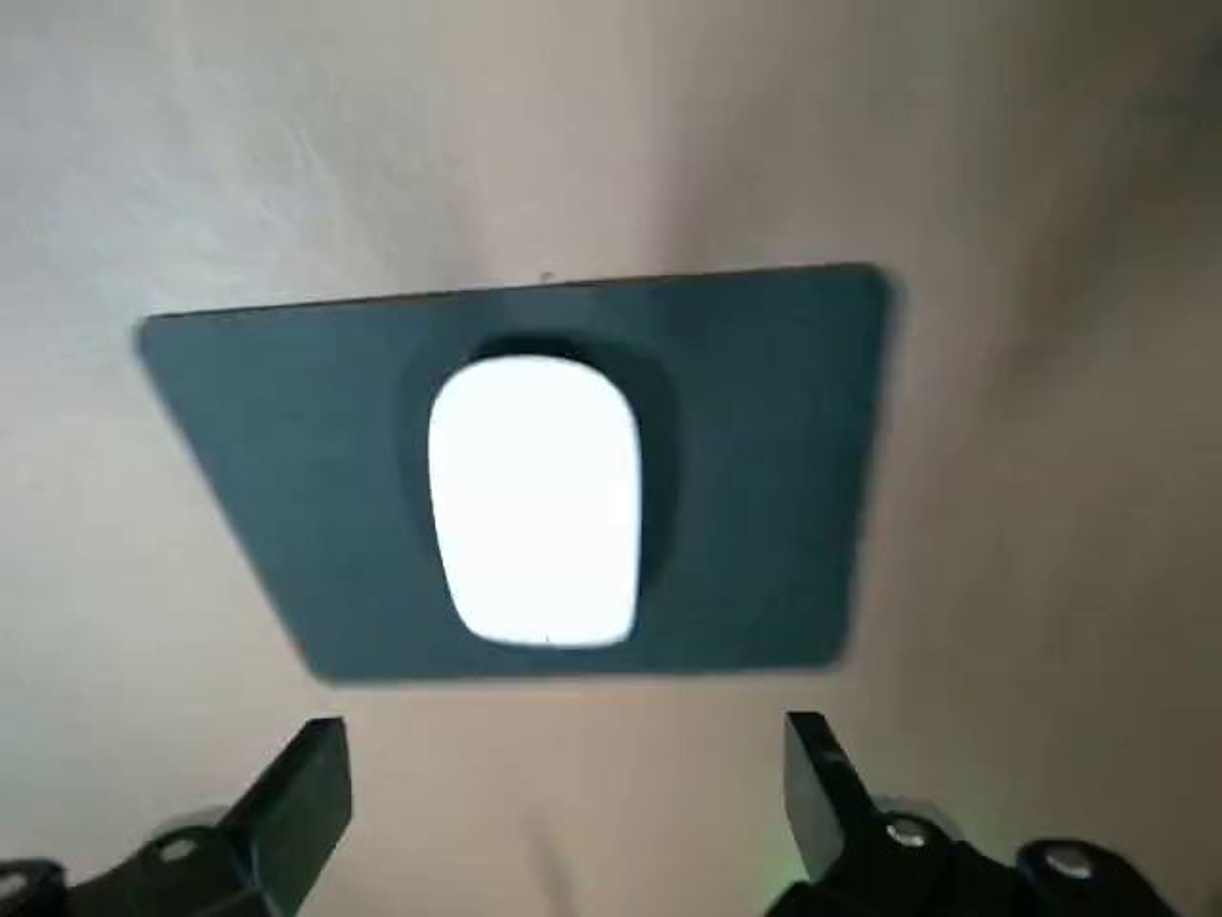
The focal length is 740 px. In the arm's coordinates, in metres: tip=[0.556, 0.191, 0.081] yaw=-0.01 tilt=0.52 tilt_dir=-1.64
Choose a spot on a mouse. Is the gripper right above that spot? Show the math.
Mouse: at (531, 434)
Spot straight below the gripper: (589, 525)
Offset right in the image: about -0.014 m
Offset up in the image: about 0.031 m
Image right, in the arm's axes = (cos(yaw), sin(yaw)) = (cos(-0.01), sin(-0.01)) = (1.000, -0.010)
Image up, in the arm's axes = (-sin(yaw), cos(yaw)) = (0.010, 1.000)
Move = offset right * image right + offset up * image up = -0.014 * (1.000, -0.010) + 0.031 * (0.010, 1.000) = (-0.014, 0.031) m
New position = tip + move = (0.556, 0.191) + (-0.014, 0.031) = (0.542, 0.222) m
Distance to move = sqrt((-0.014)^2 + 0.031^2) = 0.034 m
Lined up (within 0.02 m)? 0.034 >= 0.02, so no
